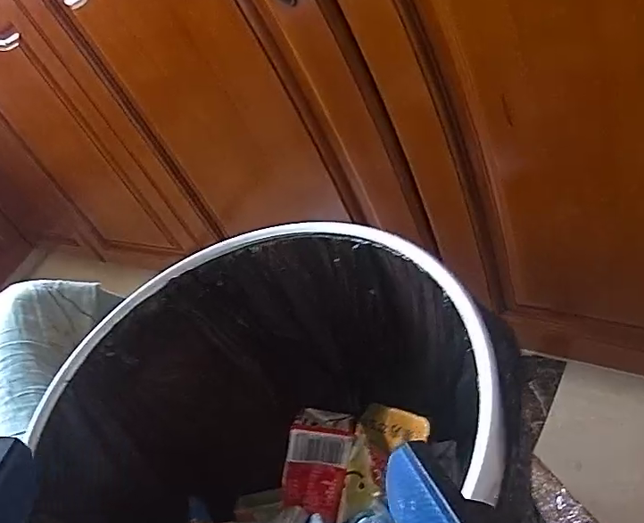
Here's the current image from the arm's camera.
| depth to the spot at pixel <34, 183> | 112.0 cm |
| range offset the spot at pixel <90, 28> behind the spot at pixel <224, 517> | 30.5 cm |
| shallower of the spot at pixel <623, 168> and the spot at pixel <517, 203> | The spot at pixel <623, 168> |
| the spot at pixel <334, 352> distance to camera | 27.9 cm |
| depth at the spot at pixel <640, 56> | 33.3 cm |
